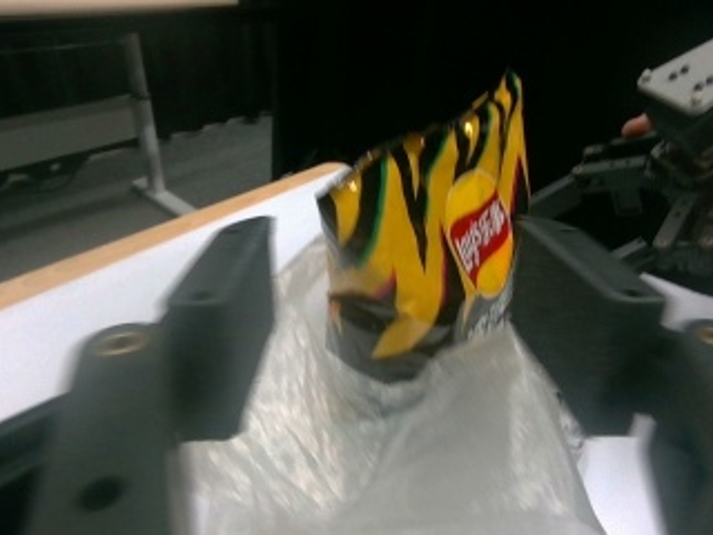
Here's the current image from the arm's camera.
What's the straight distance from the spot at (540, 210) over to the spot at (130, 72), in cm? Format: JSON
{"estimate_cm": 160.0}

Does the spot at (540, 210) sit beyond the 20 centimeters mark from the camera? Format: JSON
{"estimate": true}

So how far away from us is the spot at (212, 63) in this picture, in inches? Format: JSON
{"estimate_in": 90.6}

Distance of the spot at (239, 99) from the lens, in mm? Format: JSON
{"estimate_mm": 2500}

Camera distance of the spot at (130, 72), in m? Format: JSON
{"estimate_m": 1.568}

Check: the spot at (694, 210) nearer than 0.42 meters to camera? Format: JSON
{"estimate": true}

